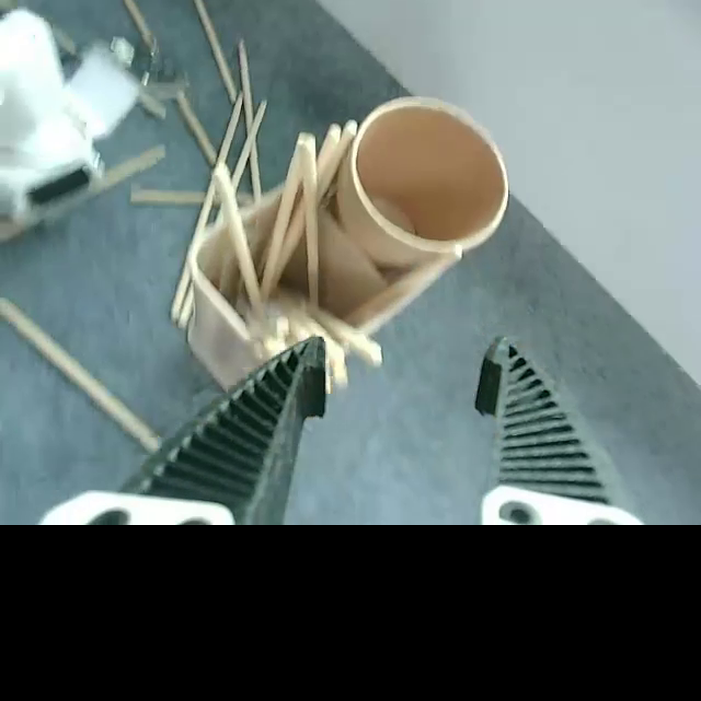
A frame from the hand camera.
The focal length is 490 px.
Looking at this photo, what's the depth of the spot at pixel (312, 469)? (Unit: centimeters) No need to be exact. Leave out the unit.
33
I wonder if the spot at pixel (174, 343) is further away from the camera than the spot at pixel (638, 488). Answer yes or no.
No
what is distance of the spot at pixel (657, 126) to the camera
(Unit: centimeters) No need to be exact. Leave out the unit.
34
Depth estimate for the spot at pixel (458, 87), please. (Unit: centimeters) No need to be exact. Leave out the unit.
42
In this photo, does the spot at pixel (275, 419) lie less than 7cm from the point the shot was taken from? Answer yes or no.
No
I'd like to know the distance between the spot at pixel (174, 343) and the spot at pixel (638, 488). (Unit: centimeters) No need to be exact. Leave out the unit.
39
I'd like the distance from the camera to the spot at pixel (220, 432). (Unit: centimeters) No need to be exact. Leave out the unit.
9
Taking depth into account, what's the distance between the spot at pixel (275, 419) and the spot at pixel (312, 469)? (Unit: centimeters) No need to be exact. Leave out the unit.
26
